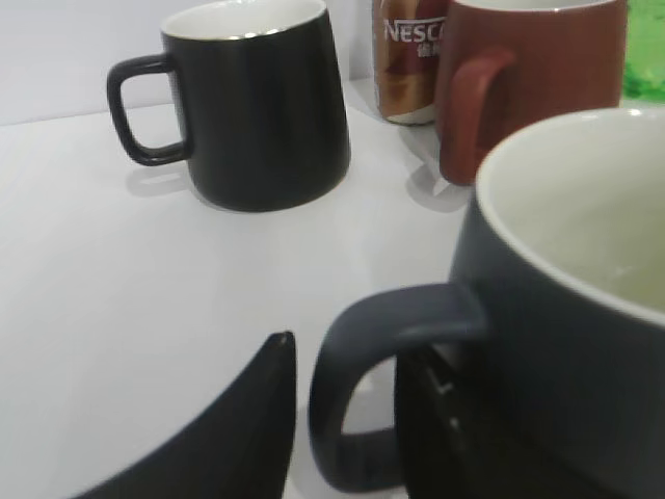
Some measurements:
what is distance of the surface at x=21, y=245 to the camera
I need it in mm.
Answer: 254 mm
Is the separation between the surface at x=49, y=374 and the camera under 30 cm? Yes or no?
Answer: yes
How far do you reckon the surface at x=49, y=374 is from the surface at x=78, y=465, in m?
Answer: 0.044 m
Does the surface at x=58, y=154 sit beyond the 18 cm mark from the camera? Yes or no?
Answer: yes
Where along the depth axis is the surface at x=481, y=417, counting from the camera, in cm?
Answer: 8.2 cm
